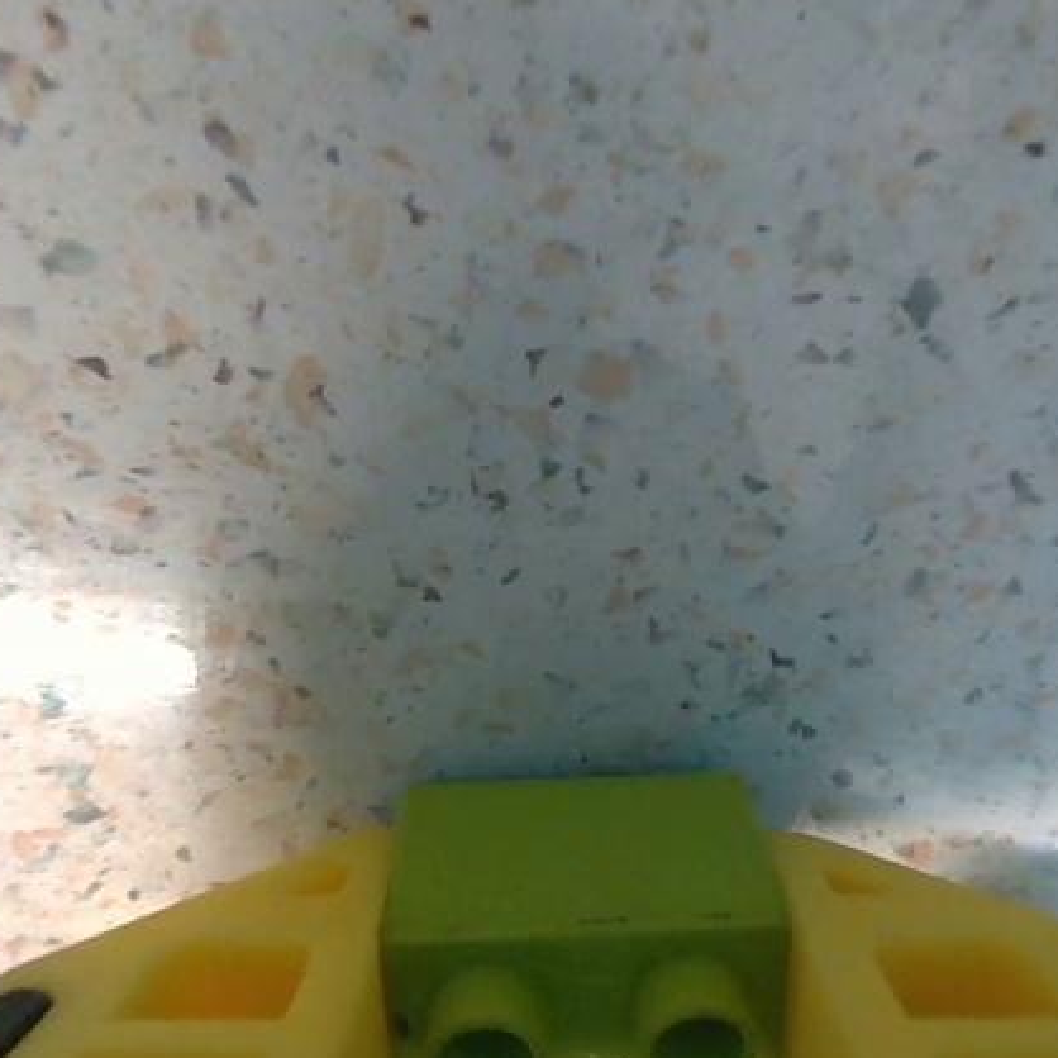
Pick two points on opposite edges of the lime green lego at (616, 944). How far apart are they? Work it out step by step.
Physical span ≈ 3.0 cm
Edge pixels: (383, 944), (788, 944)
Span in pixels = 788 - 383 = 405 px
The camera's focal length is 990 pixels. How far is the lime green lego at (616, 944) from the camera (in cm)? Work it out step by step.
Distance = focal length · physical span / span in pixels = 990 · 3.0 / 405 = 7.3 cm
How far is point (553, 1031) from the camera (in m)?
0.077
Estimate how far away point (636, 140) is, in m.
0.076
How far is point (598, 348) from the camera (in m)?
0.081
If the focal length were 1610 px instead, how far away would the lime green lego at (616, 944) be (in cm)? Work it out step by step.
Distance = focal length · physical span / span in pixels = 1610 · 3.0 / 405 = 11.9 cm
